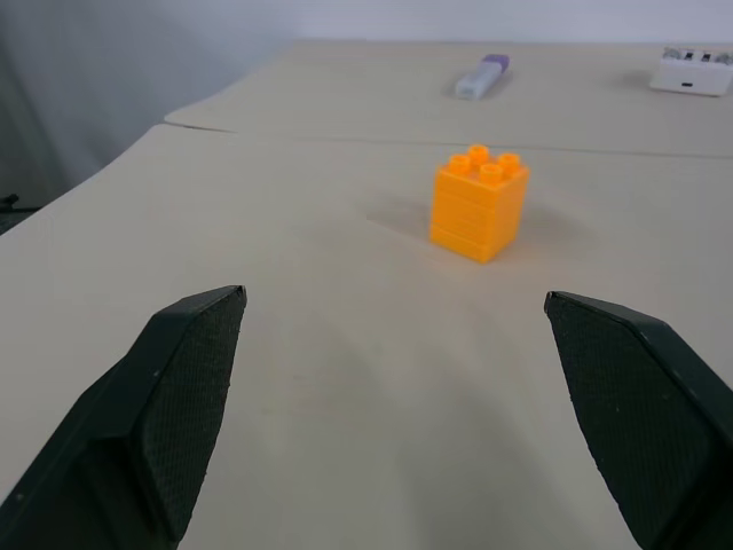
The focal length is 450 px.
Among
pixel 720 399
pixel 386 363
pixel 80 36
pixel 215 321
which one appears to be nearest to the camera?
pixel 720 399

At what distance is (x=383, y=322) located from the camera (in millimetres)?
173

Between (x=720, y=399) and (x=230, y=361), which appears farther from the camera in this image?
(x=230, y=361)

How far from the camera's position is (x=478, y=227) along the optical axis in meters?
0.196

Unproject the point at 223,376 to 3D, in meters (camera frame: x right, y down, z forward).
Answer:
(-0.028, 0.020, 0.088)

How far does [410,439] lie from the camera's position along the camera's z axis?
0.129 meters

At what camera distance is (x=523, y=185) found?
0.655 feet

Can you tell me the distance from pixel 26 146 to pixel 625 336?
1041mm

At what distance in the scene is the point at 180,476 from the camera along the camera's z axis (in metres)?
0.067

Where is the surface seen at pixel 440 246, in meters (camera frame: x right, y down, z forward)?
(0.035, -0.014, 0.214)

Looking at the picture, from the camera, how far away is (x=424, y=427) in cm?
13.2

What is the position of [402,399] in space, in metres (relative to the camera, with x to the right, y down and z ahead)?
(0.011, 0.039, 0.142)

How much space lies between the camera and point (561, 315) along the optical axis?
0.096 m

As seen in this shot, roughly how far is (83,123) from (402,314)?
36.94 inches

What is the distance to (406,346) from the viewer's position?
16.2 centimetres

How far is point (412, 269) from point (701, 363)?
138 mm

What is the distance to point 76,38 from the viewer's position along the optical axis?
781 mm

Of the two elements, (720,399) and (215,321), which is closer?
(720,399)

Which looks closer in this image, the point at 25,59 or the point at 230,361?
the point at 230,361

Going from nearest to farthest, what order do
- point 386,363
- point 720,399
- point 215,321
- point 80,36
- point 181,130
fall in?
point 720,399
point 215,321
point 386,363
point 181,130
point 80,36

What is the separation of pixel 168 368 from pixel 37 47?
102.8 centimetres

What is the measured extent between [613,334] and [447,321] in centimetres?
9.7

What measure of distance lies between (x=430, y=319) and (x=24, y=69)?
1020 millimetres
